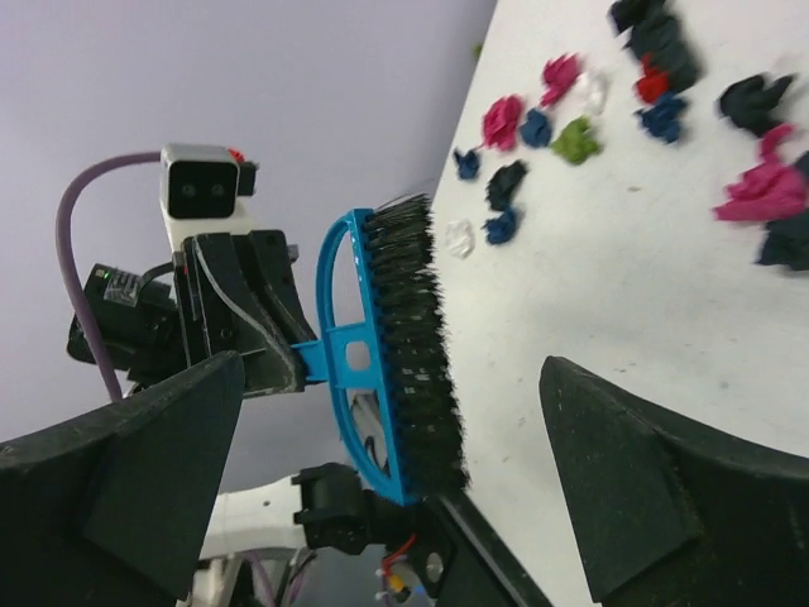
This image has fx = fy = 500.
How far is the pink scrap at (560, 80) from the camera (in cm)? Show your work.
True size ~ 3.2 cm
Edge pixels: (544, 79), (574, 82)
Size in pixels = sqrt((574 - 544)**2 + (82 - 79)**2) = 30 px
Depth = focal length * true size / size in pixels = 500 * 3.2 / 30 = 53.3 cm
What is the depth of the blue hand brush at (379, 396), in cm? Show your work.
True size ~ 10.7 cm
Edge pixels: (353, 210), (394, 501)
Size in pixels = sqrt((394 - 353)**2 + (501 - 210)**2) = 294 px
Depth = focal length * true size / size in pixels = 500 * 10.7 / 294 = 18.2 cm
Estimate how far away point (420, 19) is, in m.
0.772
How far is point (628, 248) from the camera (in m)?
0.419
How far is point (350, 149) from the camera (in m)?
0.782
